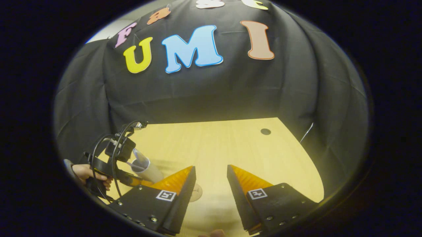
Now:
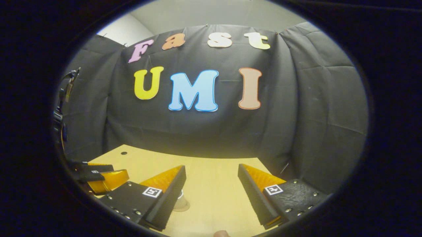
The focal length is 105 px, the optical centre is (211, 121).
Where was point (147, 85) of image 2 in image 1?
[138, 58]
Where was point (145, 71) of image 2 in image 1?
[134, 46]
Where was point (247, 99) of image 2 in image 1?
[257, 49]
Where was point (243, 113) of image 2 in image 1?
[255, 64]
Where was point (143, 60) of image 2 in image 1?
[129, 40]
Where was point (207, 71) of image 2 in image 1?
[202, 27]
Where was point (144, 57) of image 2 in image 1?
[130, 37]
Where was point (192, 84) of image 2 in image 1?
[187, 42]
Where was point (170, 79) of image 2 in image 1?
[162, 44]
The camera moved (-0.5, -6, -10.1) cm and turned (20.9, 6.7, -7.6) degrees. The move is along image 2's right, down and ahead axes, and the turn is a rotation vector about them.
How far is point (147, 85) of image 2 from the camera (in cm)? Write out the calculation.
Match in image 1: (138, 58)
Lens distortion: too large to triangulate
Depth by eye ≈ 67.8 cm
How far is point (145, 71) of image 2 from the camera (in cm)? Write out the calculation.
Match in image 1: (134, 46)
Lens distortion: too large to triangulate
Depth by eye ≈ 66.0 cm
